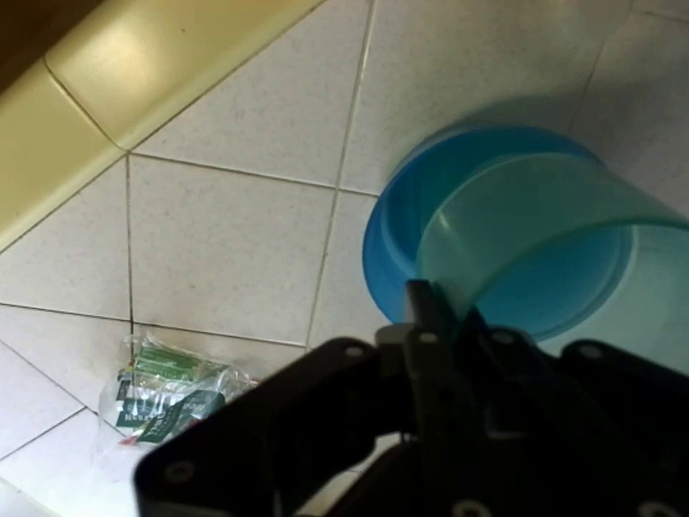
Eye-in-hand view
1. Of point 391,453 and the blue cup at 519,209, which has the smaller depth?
point 391,453
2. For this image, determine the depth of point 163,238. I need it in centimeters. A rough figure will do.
29
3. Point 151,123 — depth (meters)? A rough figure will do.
0.26
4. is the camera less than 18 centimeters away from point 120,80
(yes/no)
no
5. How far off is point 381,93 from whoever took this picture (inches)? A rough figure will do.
10
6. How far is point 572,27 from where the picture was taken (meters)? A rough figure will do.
0.24
